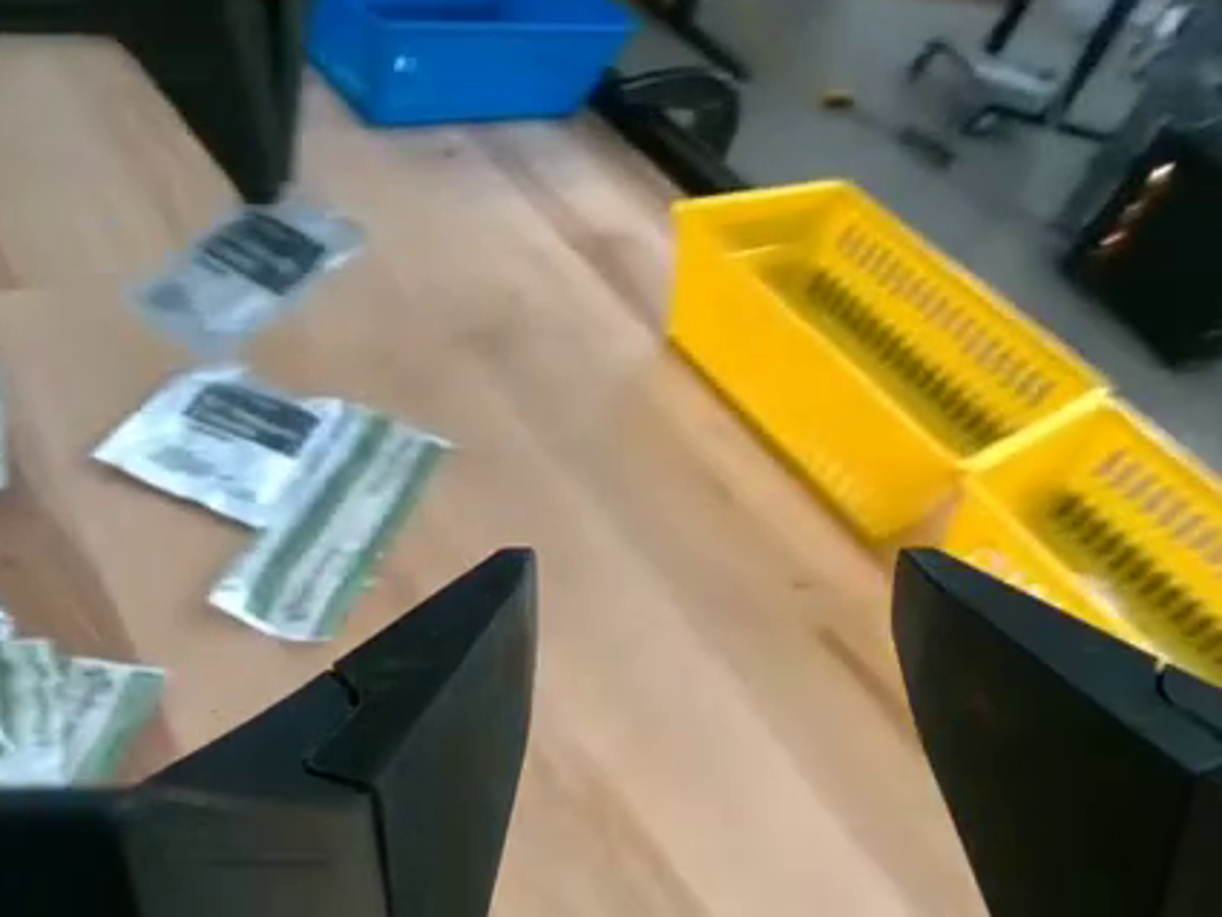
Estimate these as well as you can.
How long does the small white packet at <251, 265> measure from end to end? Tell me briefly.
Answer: Best guess, 2.0 inches.
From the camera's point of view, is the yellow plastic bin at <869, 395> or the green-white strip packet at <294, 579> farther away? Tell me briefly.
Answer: Looks like the yellow plastic bin.
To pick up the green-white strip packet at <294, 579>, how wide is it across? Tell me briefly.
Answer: It's about 1.3 inches across.
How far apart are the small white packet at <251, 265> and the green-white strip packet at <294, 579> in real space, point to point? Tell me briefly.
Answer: Straight line: 3.4 inches.
